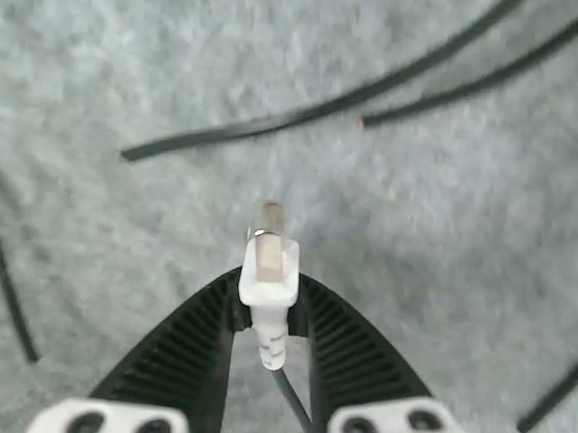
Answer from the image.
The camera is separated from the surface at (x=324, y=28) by one hundred sixteen millimetres.
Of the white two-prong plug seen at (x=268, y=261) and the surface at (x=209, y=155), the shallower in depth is the white two-prong plug seen at (x=268, y=261).
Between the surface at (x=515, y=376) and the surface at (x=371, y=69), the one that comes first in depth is the surface at (x=371, y=69).
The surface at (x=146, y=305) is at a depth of one hundred sixty millimetres.
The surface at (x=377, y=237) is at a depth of one hundred forty-five millimetres.
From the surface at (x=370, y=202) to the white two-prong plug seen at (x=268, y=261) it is forty-seven millimetres.
